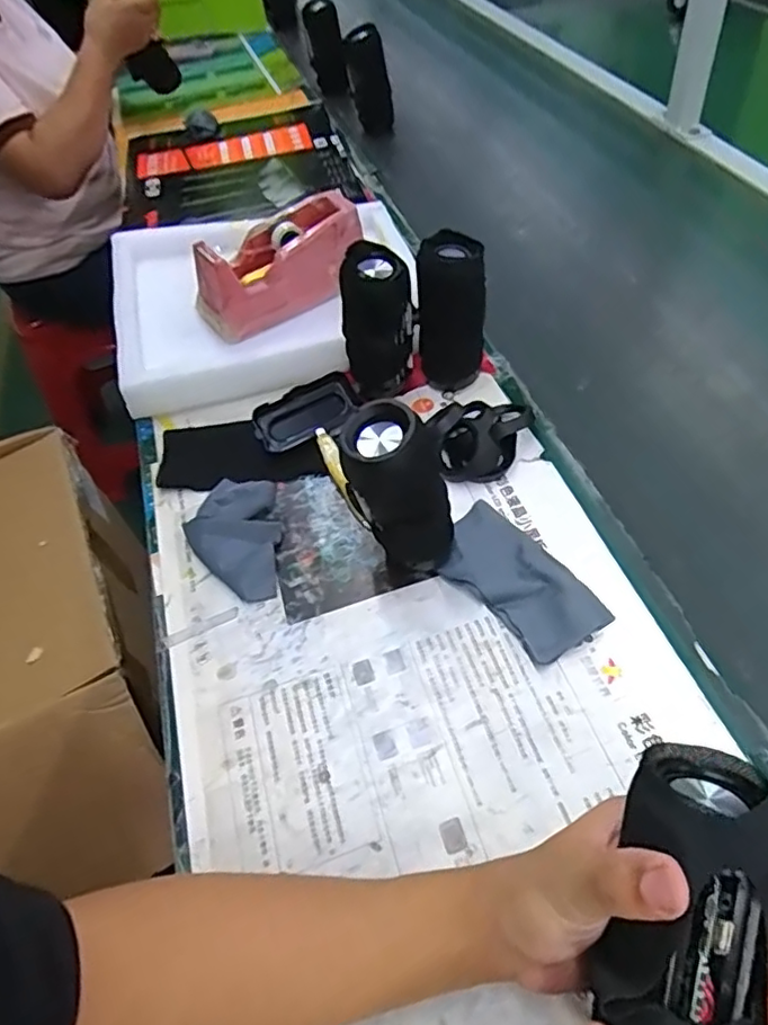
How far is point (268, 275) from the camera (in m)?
0.703
